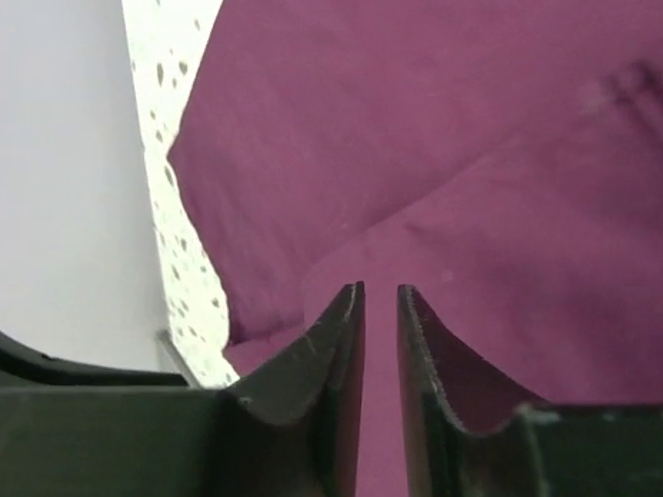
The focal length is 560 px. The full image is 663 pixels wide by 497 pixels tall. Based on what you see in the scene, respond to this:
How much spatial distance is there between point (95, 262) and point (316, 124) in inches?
18.90

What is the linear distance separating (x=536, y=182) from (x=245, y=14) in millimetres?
216

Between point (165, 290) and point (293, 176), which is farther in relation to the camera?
point (165, 290)

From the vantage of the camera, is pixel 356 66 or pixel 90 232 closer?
pixel 356 66

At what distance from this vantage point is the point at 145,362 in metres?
0.81

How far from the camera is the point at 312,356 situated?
0.10 meters

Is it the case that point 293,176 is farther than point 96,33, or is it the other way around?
point 96,33

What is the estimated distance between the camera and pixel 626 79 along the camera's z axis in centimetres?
14.9

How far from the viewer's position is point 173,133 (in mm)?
495

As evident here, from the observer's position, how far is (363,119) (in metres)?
0.26

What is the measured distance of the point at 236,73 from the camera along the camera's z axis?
1.172 ft

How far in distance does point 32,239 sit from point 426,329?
0.62 meters

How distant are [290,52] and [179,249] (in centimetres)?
34.2

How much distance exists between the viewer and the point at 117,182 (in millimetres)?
647

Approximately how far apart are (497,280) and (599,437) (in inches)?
7.27

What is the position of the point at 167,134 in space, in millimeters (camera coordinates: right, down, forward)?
(-145, -102, 512)

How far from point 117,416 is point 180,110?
46.0 centimetres

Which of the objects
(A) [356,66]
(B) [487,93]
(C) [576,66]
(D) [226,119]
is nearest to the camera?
(C) [576,66]

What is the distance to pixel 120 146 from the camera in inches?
24.68

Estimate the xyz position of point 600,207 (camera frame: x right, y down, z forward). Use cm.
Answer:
(8.3, -1.3, 16.6)

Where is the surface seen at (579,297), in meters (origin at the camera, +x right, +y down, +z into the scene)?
(0.082, 0.016, 0.181)

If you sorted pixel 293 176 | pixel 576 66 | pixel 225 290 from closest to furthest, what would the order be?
pixel 576 66 → pixel 293 176 → pixel 225 290

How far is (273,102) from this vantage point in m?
0.33
